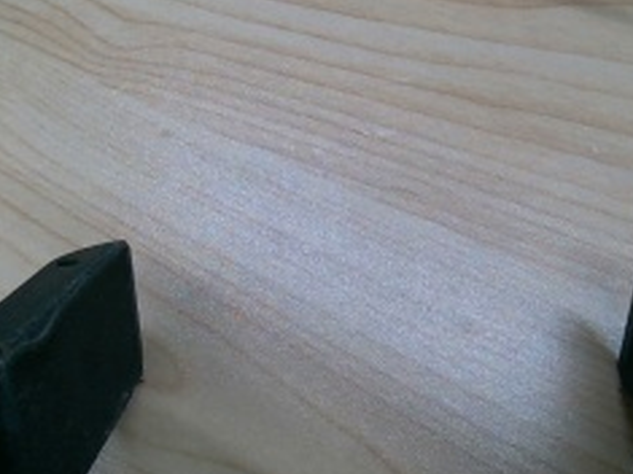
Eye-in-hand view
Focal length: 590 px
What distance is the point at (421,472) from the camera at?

0.091 m

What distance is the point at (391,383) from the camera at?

0.098 m

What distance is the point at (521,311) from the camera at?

0.103 m

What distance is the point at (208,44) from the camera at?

0.136 m

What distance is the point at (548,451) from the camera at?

0.092 m

